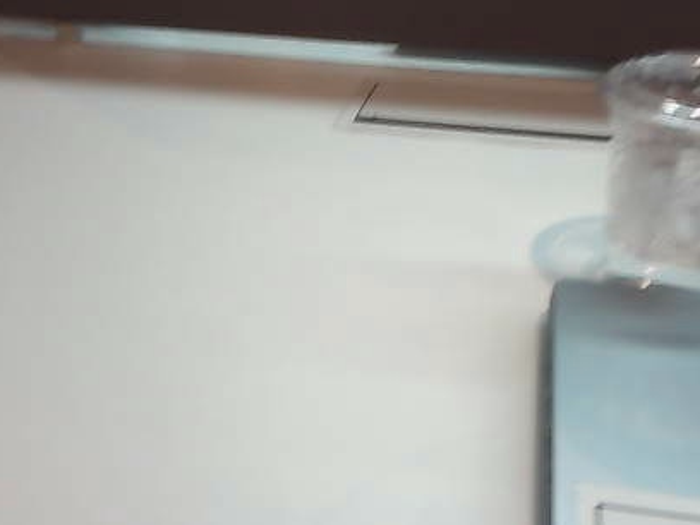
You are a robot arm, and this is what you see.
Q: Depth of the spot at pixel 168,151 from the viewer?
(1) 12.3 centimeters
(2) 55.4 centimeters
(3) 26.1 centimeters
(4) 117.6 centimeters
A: 2
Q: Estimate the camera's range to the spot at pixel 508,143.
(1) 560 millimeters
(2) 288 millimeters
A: 1
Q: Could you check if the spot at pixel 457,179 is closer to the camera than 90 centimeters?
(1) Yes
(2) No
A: 1
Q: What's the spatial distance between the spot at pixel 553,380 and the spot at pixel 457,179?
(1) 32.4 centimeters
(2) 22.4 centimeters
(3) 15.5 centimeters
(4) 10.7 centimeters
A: 2
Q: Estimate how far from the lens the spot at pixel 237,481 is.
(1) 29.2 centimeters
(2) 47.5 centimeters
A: 1
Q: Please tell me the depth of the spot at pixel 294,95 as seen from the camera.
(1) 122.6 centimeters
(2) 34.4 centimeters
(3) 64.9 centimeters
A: 3
